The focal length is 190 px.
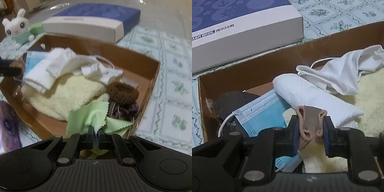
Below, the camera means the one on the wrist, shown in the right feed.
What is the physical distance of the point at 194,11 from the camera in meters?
0.410

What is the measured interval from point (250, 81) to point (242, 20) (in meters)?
0.136

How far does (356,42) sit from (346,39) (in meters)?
0.025

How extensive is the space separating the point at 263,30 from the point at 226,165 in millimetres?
306

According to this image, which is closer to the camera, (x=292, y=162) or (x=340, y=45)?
(x=292, y=162)

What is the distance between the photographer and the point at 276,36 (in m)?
0.359

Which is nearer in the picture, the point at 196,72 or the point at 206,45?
the point at 206,45

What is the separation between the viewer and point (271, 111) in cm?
23.3

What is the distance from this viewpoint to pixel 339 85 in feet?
0.759

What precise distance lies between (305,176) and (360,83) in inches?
7.71

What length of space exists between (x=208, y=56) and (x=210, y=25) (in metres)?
0.069

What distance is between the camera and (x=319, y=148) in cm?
20.0

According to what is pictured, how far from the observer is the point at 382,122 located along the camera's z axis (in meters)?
0.218

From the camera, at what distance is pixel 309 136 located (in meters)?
0.134

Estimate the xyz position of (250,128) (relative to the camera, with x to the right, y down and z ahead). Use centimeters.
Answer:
(-4.2, 3.6, 20.9)

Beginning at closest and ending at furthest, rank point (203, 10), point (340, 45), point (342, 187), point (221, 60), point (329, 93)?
point (342, 187) < point (329, 93) < point (340, 45) < point (221, 60) < point (203, 10)

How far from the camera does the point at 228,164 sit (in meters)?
0.076

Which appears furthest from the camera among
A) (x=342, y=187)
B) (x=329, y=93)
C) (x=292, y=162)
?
(x=329, y=93)

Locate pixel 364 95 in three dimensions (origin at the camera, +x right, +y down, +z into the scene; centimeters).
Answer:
(9.4, 0.1, 22.7)

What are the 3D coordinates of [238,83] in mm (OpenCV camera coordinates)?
(-77, -18, 296)

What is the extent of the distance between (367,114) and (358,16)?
0.304 meters

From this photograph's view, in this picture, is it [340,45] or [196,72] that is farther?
[196,72]

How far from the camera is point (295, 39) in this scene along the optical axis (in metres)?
0.376
